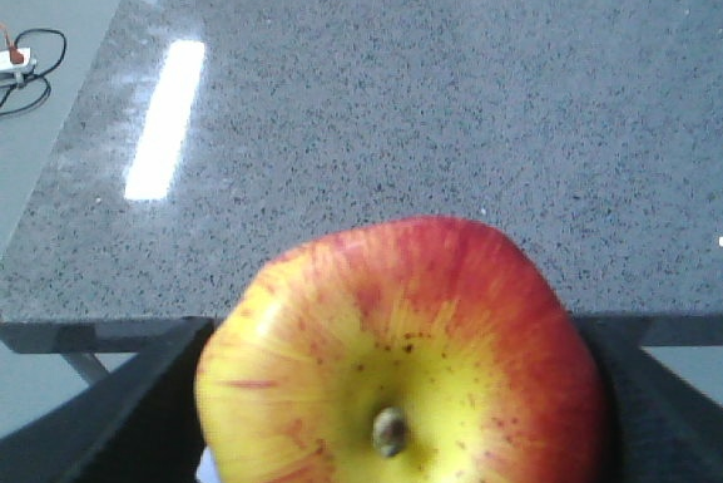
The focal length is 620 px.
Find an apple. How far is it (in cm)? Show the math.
Pixel: (402, 341)
Endpoints: (197, 373), (598, 373)
Apparent size = 598 - 197 = 401 px
True size: about 6.2 cm
Distance from the camera = focal length * true size / apparent size = 620 * 6.2 / 401 = 9.6 cm
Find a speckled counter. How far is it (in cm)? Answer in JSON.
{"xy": [415, 78], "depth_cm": 46.1}
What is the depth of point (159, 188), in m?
0.386
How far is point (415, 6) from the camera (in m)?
0.521
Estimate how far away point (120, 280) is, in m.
0.343
